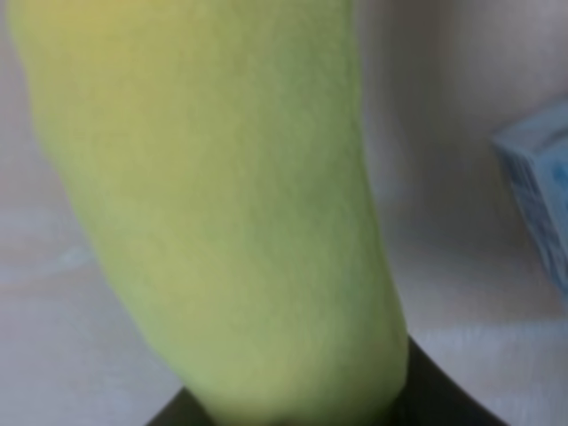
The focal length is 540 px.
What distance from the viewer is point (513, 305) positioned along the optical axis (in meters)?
0.28

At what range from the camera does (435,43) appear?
235mm

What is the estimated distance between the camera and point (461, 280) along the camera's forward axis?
27.1 cm

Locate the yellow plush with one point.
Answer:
(223, 204)

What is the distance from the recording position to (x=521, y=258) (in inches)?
10.60

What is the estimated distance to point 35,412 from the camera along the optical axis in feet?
0.93

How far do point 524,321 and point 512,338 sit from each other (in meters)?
0.01

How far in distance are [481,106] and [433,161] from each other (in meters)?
0.03

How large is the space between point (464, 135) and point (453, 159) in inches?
0.46

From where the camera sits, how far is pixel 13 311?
264 mm

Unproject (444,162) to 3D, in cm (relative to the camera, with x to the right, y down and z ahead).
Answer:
(7.5, -2.2, 25.2)

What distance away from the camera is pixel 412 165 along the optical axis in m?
0.25

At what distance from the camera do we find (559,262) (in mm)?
248

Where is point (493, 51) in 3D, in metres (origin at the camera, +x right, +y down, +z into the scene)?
(0.092, -0.069, 0.238)

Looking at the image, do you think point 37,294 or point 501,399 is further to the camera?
point 501,399

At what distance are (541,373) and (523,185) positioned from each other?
0.11 m

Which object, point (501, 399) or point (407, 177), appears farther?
point (501, 399)
